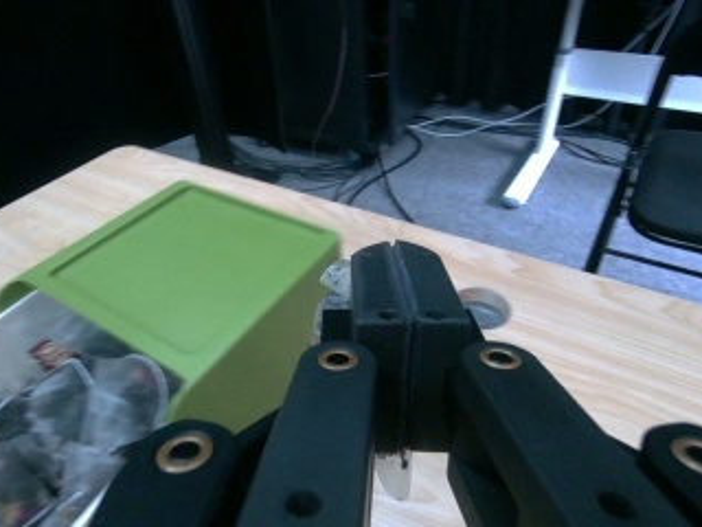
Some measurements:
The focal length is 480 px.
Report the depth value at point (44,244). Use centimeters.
49.9 centimeters.
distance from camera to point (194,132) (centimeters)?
154.2 centimeters.
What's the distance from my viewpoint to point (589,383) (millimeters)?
339 millimeters.
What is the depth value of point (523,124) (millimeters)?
1923 millimeters.
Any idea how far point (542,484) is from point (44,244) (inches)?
22.4 inches.
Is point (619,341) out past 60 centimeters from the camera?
No.
